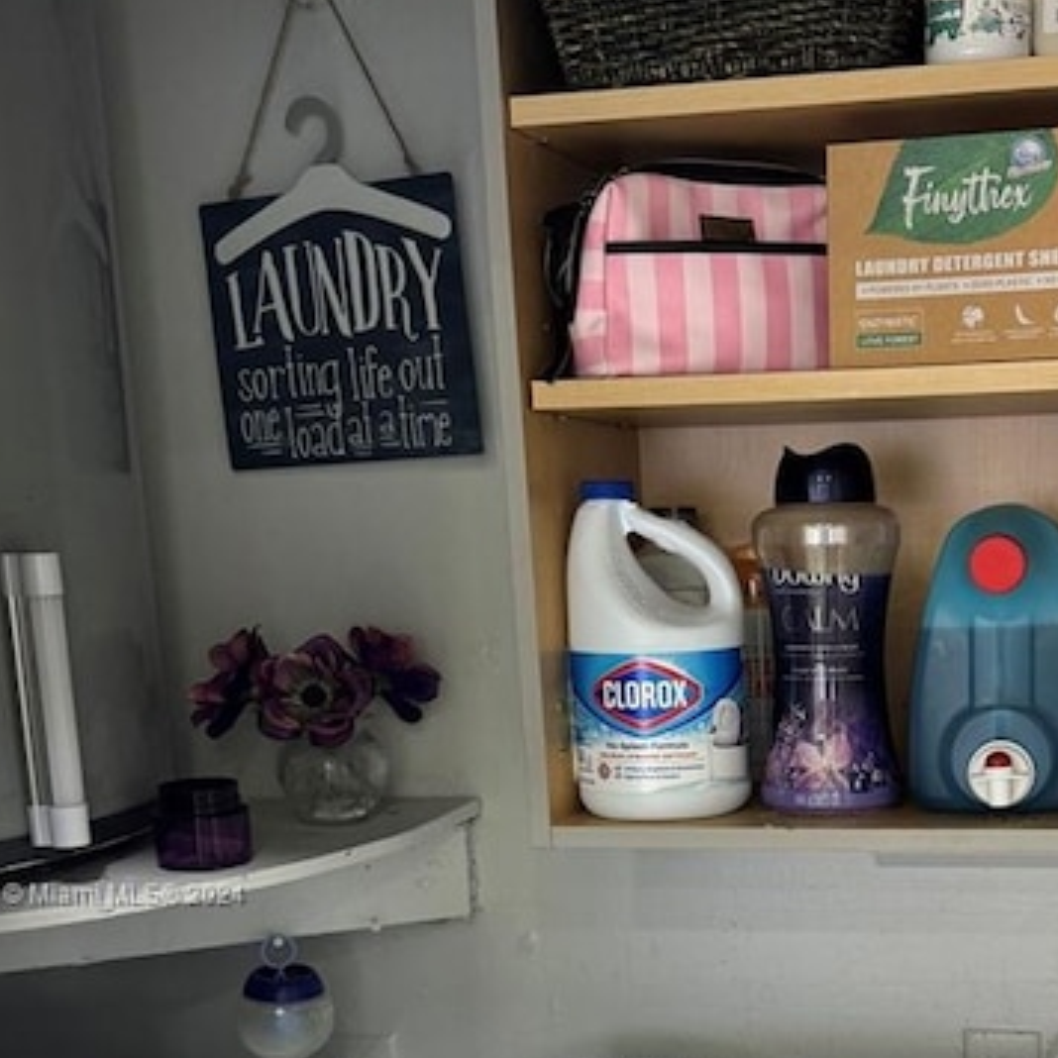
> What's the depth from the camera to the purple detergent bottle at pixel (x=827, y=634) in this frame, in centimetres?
Somewhere near 188.2 cm.
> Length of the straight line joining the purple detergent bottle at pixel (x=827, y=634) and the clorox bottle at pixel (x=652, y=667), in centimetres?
13.7 cm or so.
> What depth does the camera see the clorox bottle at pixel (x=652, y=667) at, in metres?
1.845 m.
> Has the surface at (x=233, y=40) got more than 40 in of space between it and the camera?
yes
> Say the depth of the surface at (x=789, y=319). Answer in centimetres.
Approximately 180.7 cm.
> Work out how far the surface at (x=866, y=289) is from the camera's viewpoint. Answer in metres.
That's 1.751 m.
